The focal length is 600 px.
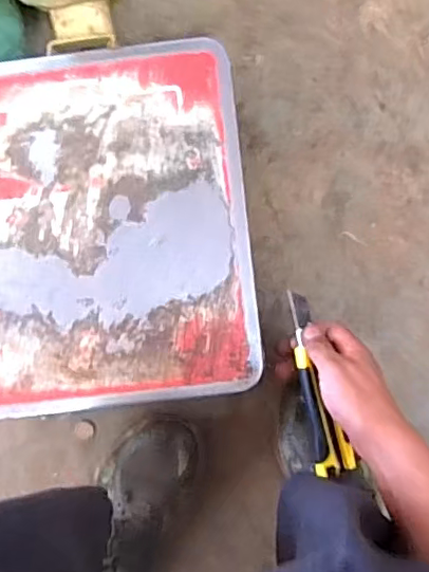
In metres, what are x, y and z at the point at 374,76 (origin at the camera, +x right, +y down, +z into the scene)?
(0.174, -0.223, 0.659)

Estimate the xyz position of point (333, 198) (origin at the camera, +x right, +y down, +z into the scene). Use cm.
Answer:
(13.1, -9.3, 65.5)

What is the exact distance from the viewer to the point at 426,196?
642mm

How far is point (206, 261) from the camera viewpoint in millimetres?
565

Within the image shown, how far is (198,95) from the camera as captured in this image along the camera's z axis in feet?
1.89

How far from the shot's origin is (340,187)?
65.6cm

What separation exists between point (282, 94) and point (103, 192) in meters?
0.23

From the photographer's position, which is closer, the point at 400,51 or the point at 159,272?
the point at 159,272

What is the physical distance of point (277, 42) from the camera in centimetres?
66.3

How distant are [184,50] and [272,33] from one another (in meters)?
0.13

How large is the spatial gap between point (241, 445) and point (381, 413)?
0.732 feet

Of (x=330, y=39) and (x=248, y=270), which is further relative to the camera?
(x=330, y=39)

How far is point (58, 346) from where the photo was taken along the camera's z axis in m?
0.57

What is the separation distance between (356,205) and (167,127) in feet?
0.72

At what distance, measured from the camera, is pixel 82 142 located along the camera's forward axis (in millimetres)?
584

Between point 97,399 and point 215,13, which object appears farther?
point 215,13

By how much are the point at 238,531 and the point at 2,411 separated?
0.28 metres

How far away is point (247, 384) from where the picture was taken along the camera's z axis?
554 millimetres

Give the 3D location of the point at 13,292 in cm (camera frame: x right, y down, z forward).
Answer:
(-19.0, 0.8, 58.0)

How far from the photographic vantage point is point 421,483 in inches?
16.35

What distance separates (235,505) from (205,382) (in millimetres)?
180
